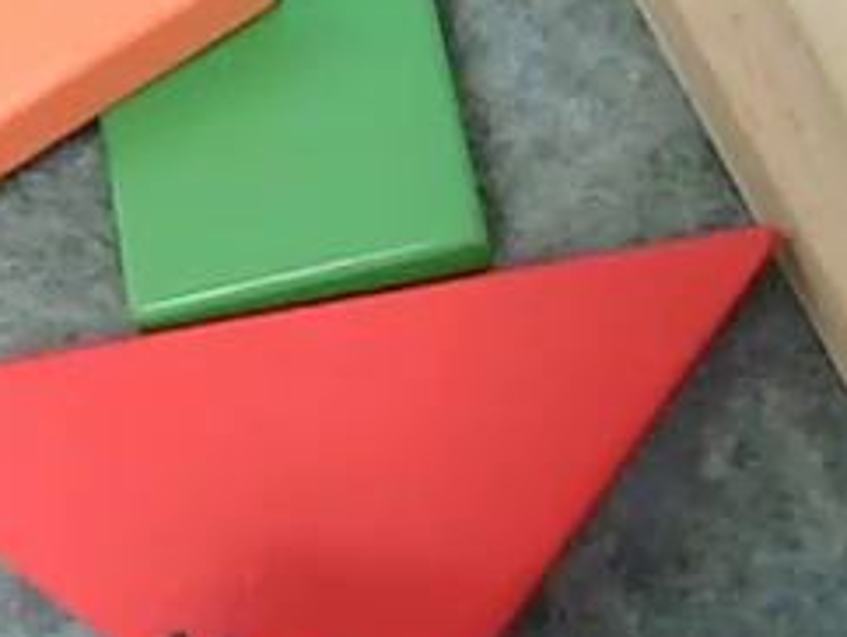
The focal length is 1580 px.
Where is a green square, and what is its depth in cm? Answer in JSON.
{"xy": [285, 173], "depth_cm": 16.0}
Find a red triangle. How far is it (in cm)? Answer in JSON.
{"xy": [341, 488], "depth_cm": 14.9}
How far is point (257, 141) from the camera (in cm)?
16.2
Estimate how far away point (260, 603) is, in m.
0.15
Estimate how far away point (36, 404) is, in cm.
15.4
